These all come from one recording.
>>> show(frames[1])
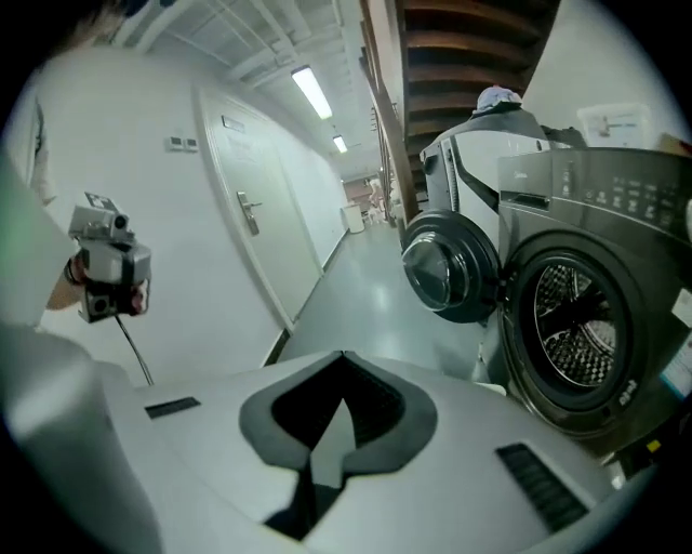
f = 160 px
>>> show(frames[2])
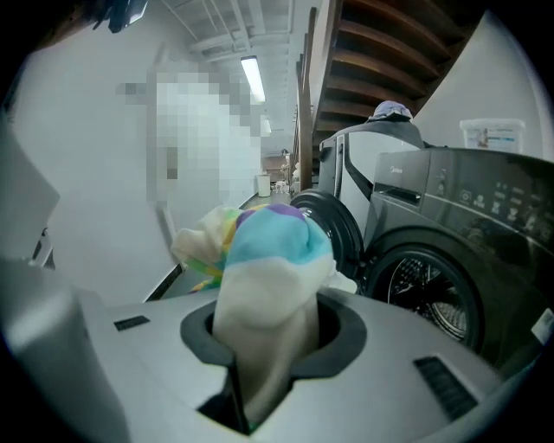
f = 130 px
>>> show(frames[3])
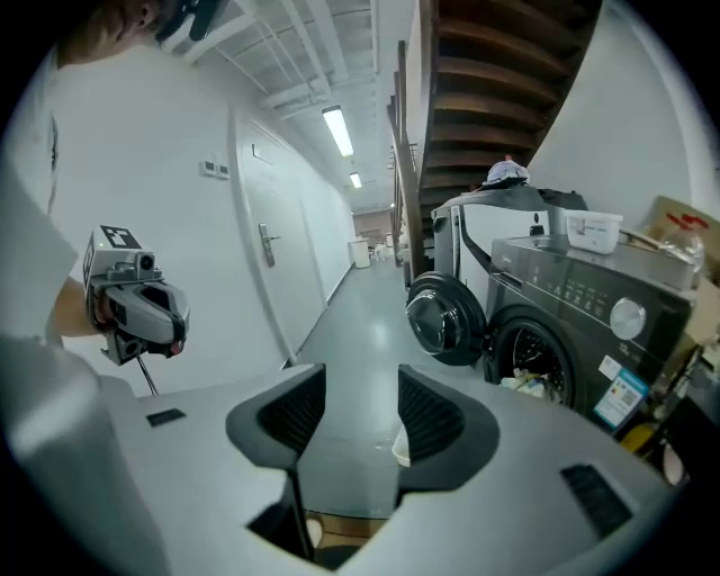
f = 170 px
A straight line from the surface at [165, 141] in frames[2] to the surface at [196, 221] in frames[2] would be 853 millimetres long.
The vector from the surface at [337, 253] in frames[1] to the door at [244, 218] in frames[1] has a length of 2108 millimetres.
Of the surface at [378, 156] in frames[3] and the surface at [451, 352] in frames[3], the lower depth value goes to the surface at [451, 352] in frames[3].
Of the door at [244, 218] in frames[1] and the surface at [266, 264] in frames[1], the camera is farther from the surface at [266, 264] in frames[1].
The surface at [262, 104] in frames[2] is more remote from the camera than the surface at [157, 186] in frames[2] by 1791 millimetres.
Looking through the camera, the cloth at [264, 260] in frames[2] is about 65 millimetres away.
